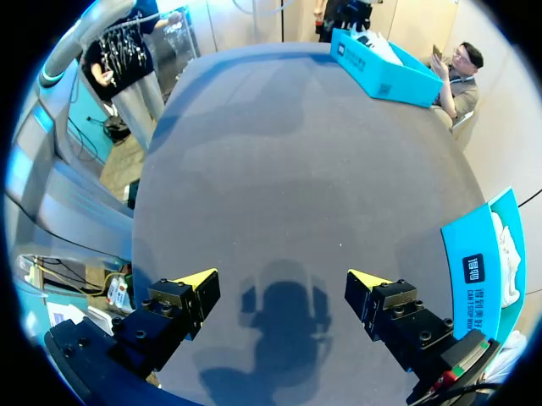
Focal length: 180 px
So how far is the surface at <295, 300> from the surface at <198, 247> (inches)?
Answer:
Around 6.9 in, point to point.
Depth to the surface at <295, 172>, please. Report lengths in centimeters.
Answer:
Depth: 31.6 cm.
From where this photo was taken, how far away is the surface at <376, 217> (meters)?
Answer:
It's roughly 0.282 m from the lens.
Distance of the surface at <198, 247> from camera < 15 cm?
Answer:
no
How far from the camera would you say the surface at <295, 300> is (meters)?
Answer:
It's about 0.239 m away.
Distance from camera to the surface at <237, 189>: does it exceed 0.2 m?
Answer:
yes
